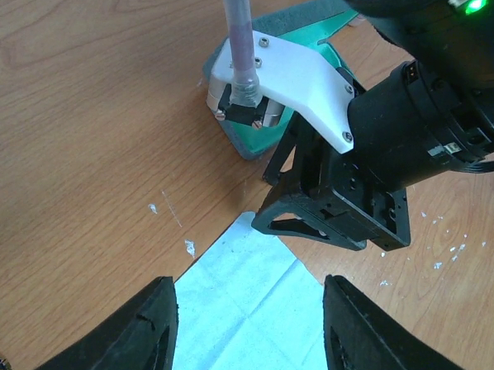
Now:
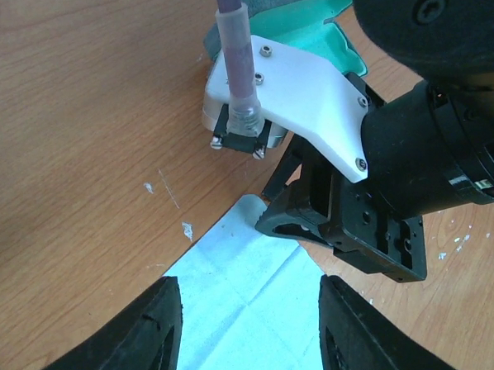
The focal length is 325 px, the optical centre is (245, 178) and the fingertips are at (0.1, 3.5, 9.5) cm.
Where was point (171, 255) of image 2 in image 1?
[175, 271]
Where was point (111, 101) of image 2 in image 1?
[117, 127]
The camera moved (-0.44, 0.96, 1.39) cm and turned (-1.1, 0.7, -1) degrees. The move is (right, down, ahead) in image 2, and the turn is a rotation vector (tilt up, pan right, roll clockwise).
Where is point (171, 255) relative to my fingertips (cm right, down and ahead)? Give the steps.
Same point in image 1: (175, 271)
Lens distortion: small
Corrected for the turn = (175, 271) rotated by (1.1, -0.7, 1) degrees = (170, 263)
Disparity in y = 263 - 255 = 8 px, too small to triangulate
Depth ≈ 20.8 cm
Right of the camera = (x - centre x) * depth / focal length = (171 - 245) * 20.8 / 325 = -4.7 cm
Down from the camera = (y - centre y) * depth / focal length = (255 - 178) * 20.8 / 325 = 4.9 cm
Offset = (right, down, depth) - fingertips = (-4.7, 4.9, 20.8) - (0.1, 3.5, 9.5) = (-4.8, 1.4, 11.3) cm
Between the fingers? no
